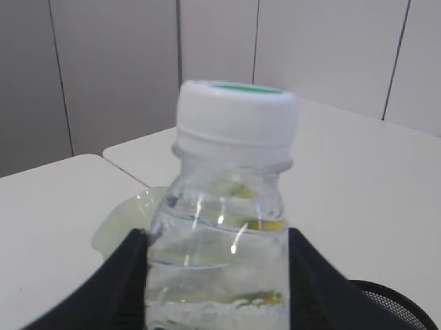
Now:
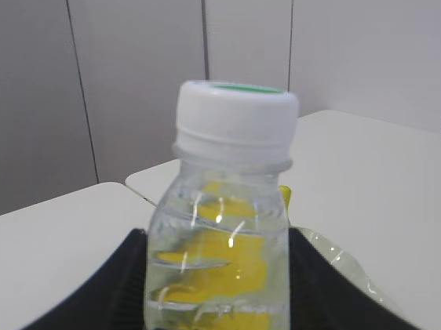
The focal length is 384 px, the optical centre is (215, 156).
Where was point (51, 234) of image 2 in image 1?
[40, 196]
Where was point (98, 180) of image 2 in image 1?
[73, 151]
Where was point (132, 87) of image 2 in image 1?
[107, 63]
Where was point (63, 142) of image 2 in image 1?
[40, 114]
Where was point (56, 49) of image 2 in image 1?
[33, 24]
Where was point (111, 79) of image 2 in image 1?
[87, 55]
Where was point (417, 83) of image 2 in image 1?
[362, 73]
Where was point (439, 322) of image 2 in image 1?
[343, 262]
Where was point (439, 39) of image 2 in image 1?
[382, 36]
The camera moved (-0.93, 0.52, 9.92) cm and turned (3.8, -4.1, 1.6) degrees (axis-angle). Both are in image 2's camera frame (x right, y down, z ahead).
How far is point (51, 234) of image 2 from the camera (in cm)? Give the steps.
In image 1: (40, 196)
Lens distortion: small
Corrected for the turn = (40, 196) rotated by (-3.8, 4.1, -1.6) degrees = (72, 225)
Shift in x = 72 - 51 = 21 px
Pixels from centre = 72 - 215 = -143 px
Depth = (focal length × move right - pixels from centre × move ahead) / shift = (384 × (-0.93) - (-143) × 9.92) / 21 = (-357.12 - (-1418.56)) / 21 = 1061.44 / 21 = 50.5 cm
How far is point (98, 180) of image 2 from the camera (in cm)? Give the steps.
In image 1: (73, 151)
Lens distortion: small
Corrected for the turn = (73, 151) rotated by (-3.8, 4.1, -1.6) degrees = (104, 180)
Shift in x = 104 - 98 = 6 px, too small to triangulate
Estimated depth ≈ 122.2 cm
